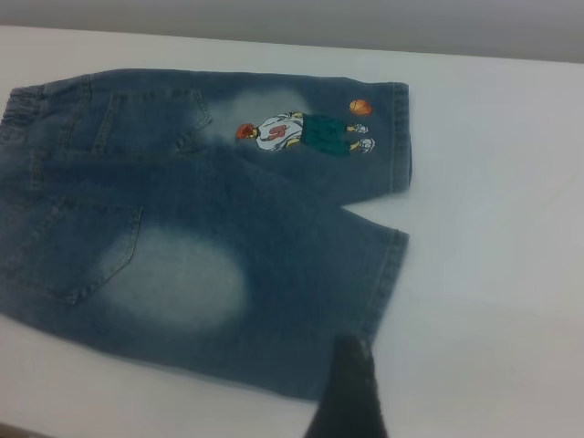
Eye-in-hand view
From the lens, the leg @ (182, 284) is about 0.497 metres away.
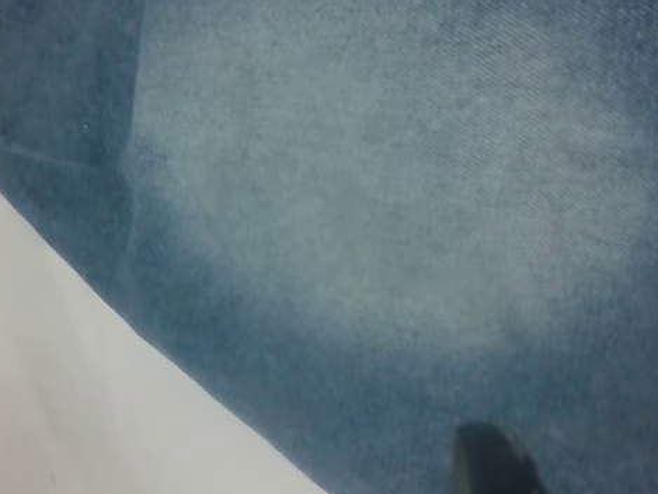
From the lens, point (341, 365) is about 0.242 metres away.
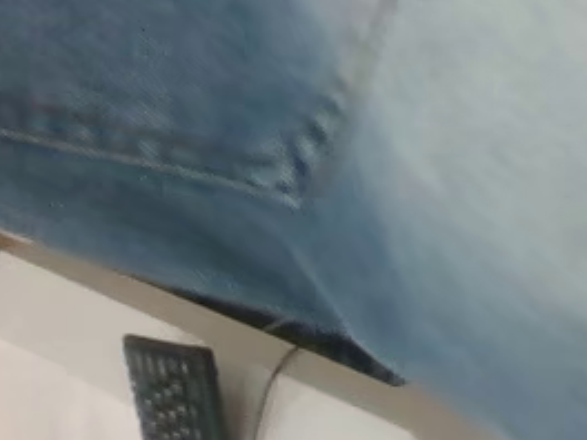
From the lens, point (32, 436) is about 1.415 metres away.
